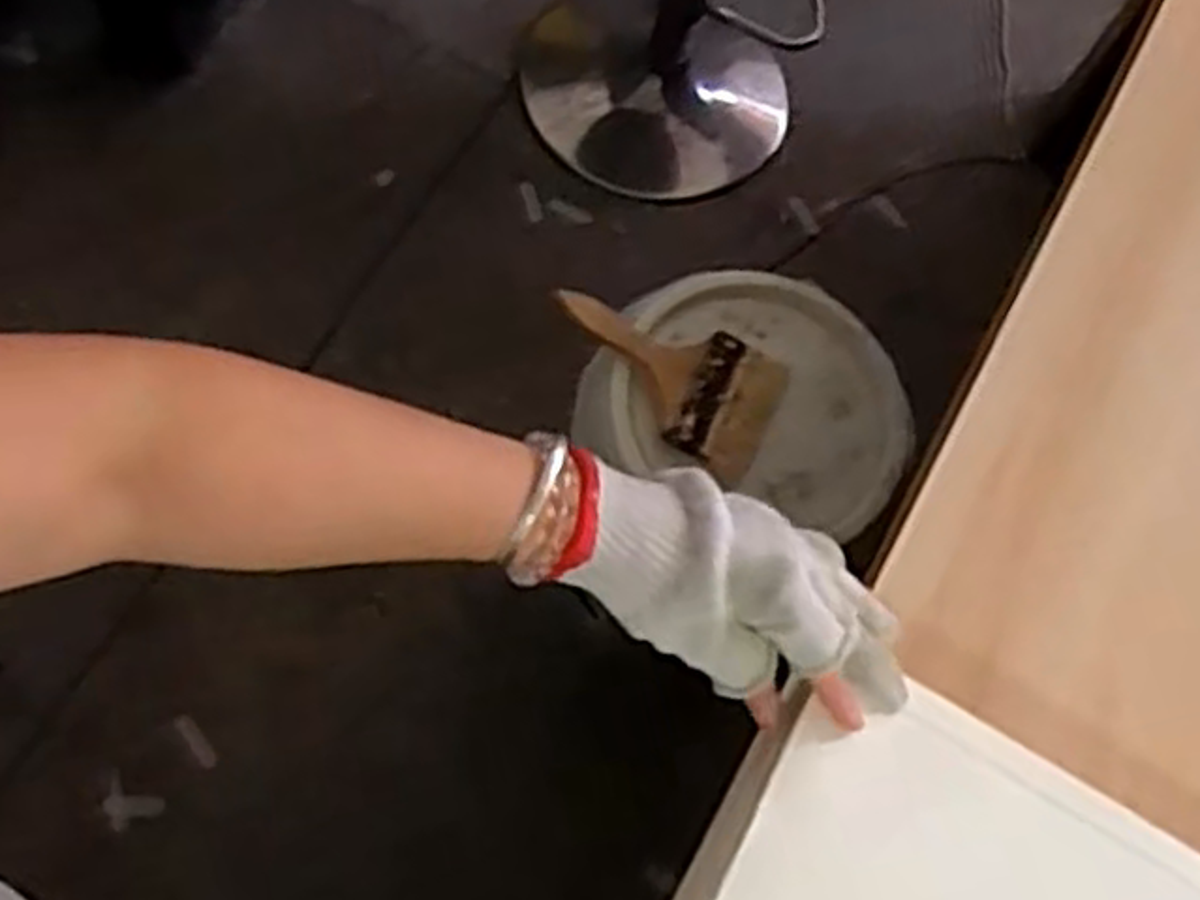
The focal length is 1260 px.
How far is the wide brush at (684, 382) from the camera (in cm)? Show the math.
Opposite edges: (554, 296), (766, 432)
Physical size across the view: about 20.5 cm
Size in the image = sqrt((766 - 554)^2 + (432 - 296)^2) = 252 px
Distance from the camera = focal length * physical size / size in the image = 1260 * 20.5 / 252 = 102.5 cm
